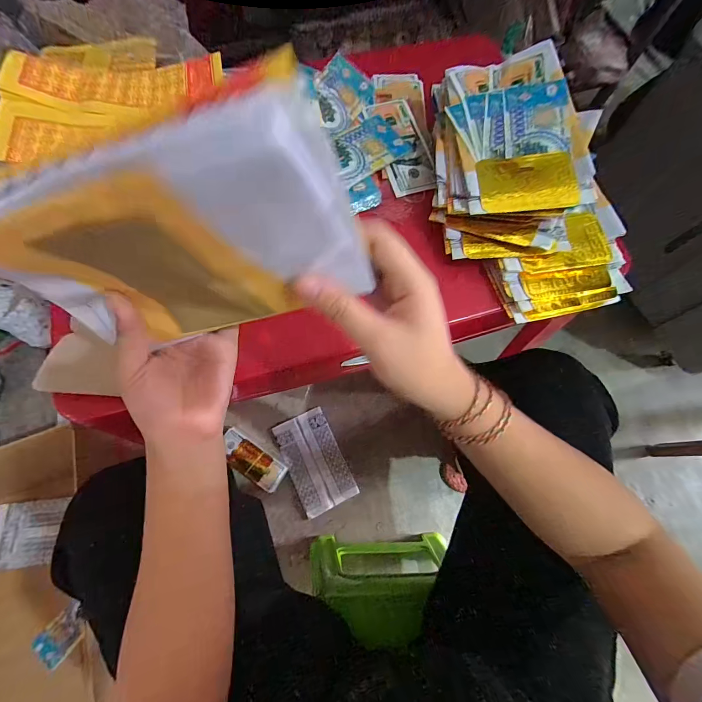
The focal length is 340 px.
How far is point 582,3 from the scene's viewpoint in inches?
39.47

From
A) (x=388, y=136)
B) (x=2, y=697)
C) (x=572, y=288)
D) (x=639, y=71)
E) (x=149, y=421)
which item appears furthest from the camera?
(x=639, y=71)

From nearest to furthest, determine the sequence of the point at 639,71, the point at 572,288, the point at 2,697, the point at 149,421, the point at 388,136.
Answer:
the point at 149,421
the point at 572,288
the point at 388,136
the point at 2,697
the point at 639,71

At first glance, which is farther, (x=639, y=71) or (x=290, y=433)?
(x=639, y=71)

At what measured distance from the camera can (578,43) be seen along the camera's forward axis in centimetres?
104.1

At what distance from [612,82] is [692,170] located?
0.639 m

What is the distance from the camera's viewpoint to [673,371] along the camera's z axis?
32.91 inches

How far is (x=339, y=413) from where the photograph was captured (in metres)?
0.815

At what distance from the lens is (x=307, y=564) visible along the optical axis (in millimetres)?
724

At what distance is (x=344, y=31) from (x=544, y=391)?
1.216m

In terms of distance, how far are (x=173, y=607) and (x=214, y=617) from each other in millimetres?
34

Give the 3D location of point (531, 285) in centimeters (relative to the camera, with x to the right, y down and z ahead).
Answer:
(18.9, -6.9, 35.3)

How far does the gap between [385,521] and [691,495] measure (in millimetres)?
705

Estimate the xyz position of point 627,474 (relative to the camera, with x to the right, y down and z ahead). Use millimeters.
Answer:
(670, 299, 819)

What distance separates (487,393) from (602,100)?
1.479 meters

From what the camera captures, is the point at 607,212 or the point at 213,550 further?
the point at 607,212

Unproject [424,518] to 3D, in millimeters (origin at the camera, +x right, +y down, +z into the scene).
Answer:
(161, 370, 745)

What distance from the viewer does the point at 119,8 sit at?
349 mm

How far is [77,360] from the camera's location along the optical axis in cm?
31.3

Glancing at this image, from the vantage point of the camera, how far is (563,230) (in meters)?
0.356

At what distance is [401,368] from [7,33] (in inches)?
19.86

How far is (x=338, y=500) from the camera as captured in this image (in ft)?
2.487

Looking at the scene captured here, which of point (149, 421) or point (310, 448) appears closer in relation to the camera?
point (149, 421)
